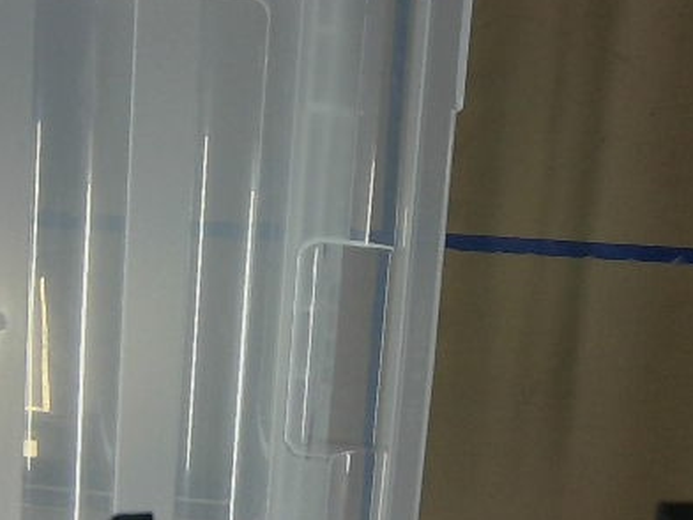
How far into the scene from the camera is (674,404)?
507mm

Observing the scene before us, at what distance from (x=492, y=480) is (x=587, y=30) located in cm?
27.6

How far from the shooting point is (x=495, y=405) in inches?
19.95

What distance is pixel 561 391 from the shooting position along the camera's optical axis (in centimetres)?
50.6

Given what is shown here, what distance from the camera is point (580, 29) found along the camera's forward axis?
1.536ft

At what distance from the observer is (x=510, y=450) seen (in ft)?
1.679

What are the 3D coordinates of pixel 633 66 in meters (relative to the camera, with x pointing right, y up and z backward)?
(0.166, 0.112, -0.472)

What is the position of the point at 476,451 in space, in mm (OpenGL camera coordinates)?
(80, -118, -512)

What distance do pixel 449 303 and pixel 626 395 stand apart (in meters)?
0.123

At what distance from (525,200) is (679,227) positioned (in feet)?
0.305

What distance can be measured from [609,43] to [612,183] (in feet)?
0.265

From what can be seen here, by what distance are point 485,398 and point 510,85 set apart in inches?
7.42

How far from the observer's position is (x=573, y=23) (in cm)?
46.8

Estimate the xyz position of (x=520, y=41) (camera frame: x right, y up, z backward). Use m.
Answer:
(0.100, 0.125, -0.469)

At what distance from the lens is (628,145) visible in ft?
1.575

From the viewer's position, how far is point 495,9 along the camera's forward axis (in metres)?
0.466

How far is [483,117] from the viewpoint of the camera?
476 mm
